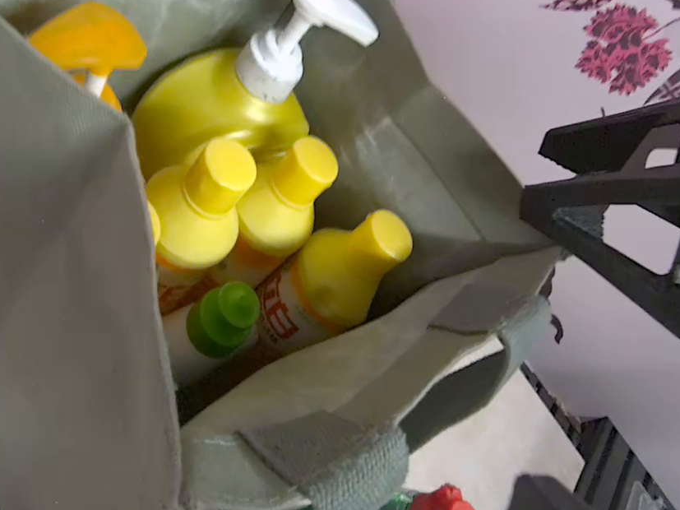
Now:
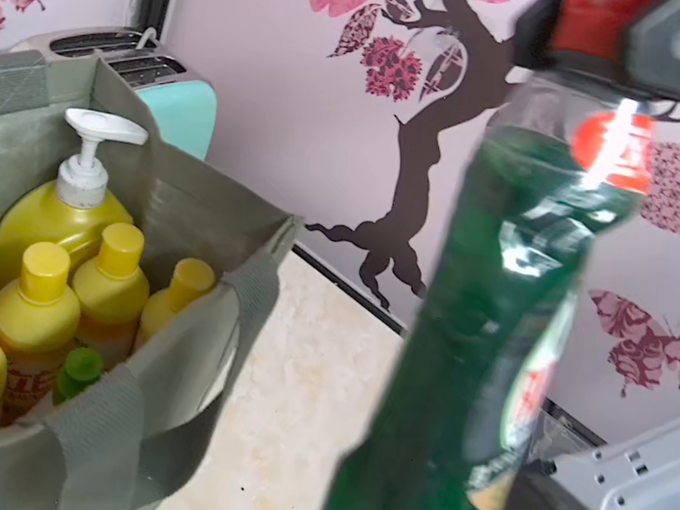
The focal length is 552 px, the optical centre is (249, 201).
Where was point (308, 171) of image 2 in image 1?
hidden
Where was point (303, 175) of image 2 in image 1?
hidden
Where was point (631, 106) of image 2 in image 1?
moved
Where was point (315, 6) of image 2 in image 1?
out of view
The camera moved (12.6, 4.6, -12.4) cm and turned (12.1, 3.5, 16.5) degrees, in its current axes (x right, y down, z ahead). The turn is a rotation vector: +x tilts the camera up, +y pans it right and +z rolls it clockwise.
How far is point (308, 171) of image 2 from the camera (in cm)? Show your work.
Same point in image 1: hidden, so can't triangulate
Depth by eye: about 88.1 cm
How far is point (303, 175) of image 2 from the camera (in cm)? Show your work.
Same point in image 1: hidden, so can't triangulate
Depth by eye: about 88.9 cm
